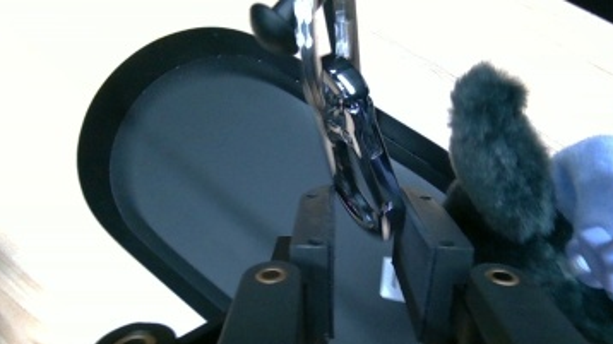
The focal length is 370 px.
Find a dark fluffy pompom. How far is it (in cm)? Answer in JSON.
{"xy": [500, 160], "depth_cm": 8.1}
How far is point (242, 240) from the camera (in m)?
0.236
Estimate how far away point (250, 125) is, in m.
0.251
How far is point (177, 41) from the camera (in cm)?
24.2
